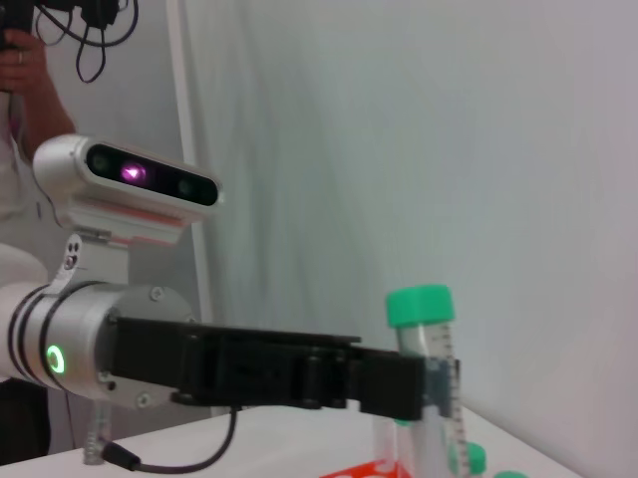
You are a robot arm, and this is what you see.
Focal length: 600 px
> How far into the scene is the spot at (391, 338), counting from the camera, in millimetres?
842 millimetres
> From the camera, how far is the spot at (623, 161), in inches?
19.2 inches
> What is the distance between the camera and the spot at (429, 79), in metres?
0.703 metres
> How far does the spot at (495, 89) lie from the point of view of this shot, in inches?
23.9 inches
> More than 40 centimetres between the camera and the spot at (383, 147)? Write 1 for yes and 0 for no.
1
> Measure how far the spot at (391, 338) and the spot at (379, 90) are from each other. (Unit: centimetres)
33.9 centimetres
